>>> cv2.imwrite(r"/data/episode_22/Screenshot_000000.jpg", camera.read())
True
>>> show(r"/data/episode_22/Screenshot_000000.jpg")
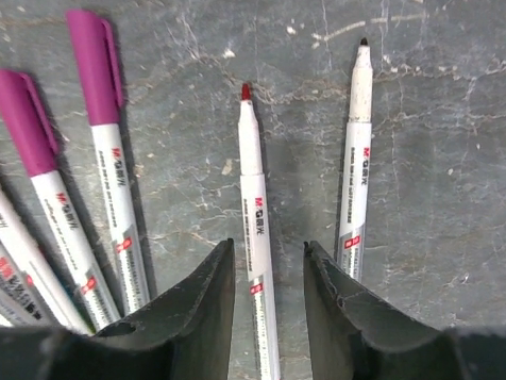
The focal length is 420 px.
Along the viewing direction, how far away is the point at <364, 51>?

16.0 cm

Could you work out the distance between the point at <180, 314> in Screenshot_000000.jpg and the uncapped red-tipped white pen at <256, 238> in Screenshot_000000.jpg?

8.7 cm

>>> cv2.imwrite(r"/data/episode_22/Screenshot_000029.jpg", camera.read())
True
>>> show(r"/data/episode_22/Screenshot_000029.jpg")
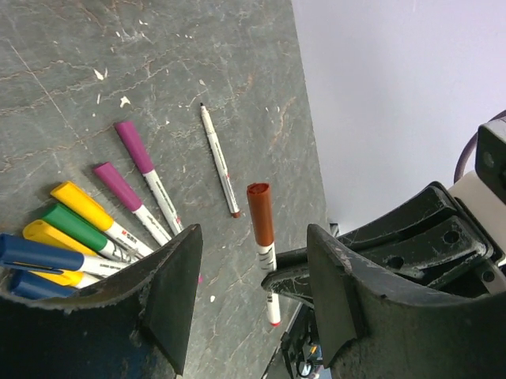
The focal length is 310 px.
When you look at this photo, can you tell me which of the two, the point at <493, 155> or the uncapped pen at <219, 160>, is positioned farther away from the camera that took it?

The uncapped pen at <219, 160>

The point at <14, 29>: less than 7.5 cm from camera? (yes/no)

No

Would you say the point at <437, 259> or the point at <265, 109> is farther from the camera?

The point at <265, 109>

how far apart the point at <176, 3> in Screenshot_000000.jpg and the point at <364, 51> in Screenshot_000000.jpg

7.5 cm

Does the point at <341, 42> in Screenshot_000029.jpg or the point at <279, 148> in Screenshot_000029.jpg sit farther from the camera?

The point at <341, 42> in Screenshot_000029.jpg

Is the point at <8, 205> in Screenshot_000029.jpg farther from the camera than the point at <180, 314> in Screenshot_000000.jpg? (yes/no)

Yes

